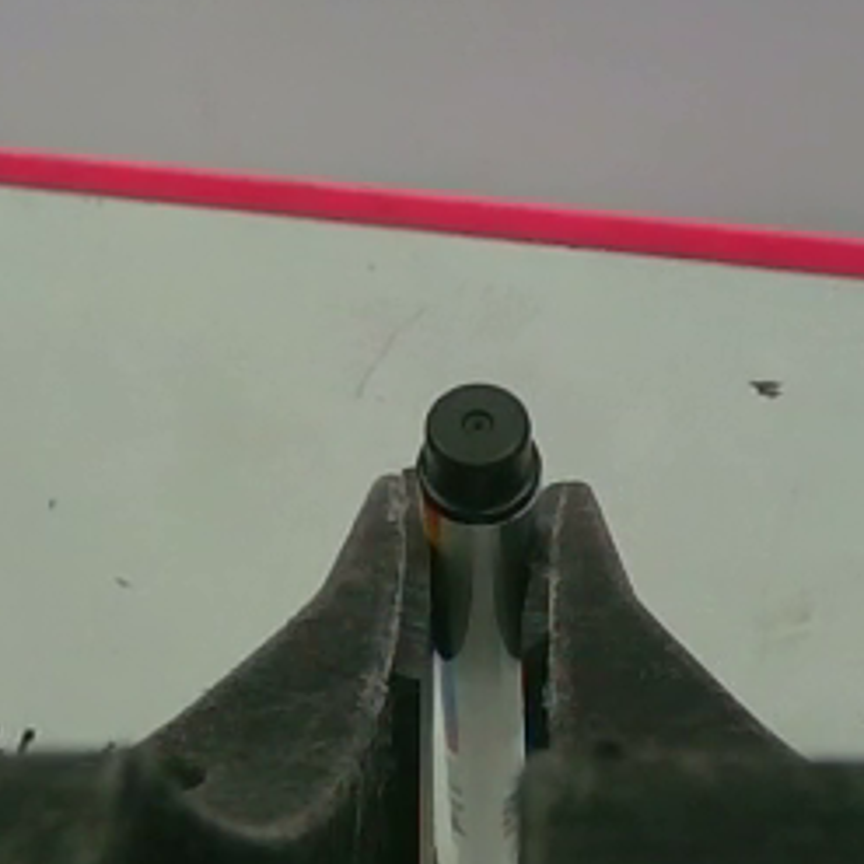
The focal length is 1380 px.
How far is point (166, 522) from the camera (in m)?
0.224
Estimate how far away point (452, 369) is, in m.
0.218
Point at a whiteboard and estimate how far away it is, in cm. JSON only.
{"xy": [71, 407], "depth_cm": 22.8}
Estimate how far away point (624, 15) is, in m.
0.583
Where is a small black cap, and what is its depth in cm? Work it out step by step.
Position in the image: (473, 466)
Endpoints: (477, 386), (477, 522)
Apparent span = 522 - 386 = 136 px
True span: about 1.2 cm
Distance = focal length * true span / apparent span = 1380 * 1.2 / 136 = 12.2 cm
